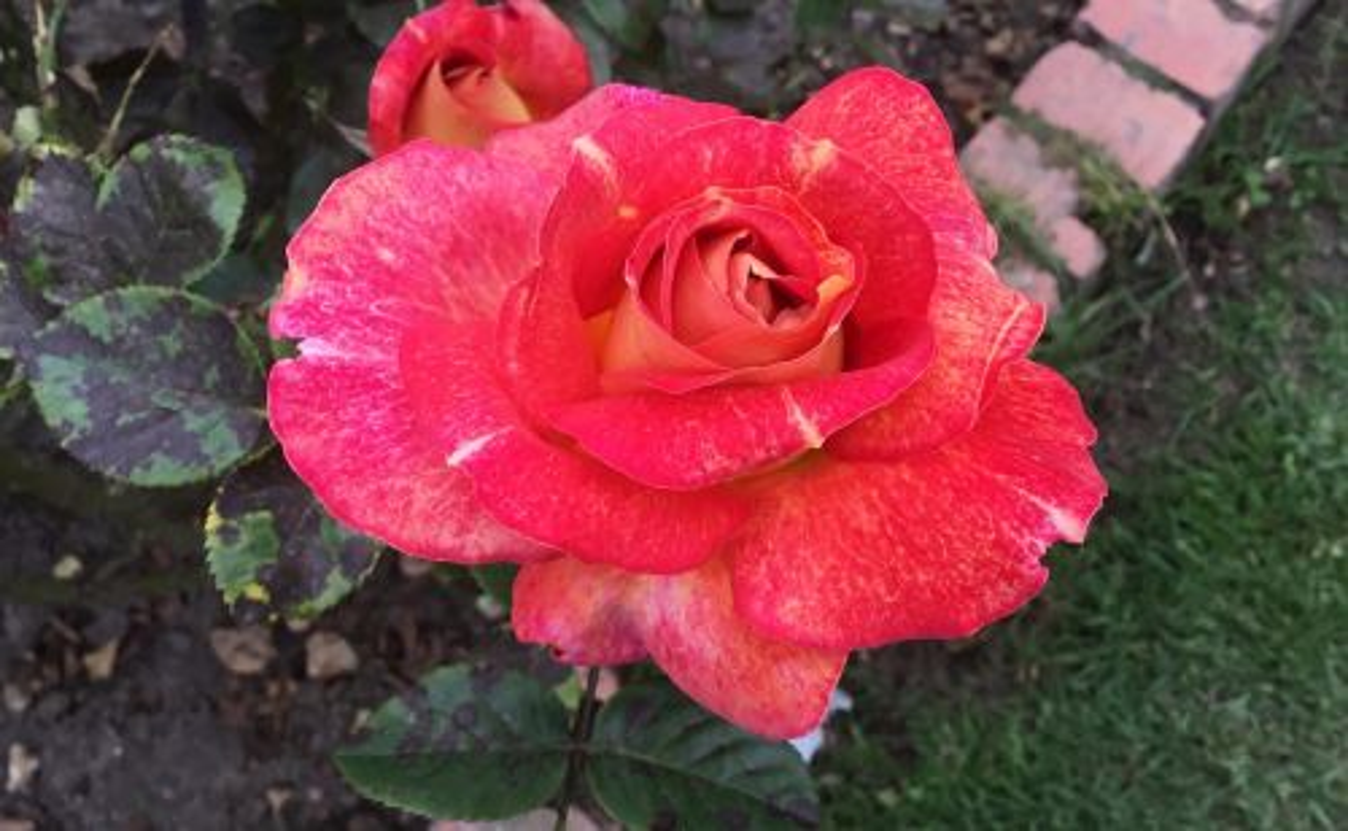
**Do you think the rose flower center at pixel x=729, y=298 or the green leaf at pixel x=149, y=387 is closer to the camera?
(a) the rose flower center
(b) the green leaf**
a

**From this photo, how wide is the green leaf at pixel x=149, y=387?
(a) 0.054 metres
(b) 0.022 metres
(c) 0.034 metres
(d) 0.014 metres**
c

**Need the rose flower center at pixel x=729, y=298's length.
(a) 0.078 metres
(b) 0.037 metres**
b

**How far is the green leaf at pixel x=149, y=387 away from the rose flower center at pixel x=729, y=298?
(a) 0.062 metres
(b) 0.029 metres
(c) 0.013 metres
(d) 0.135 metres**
d

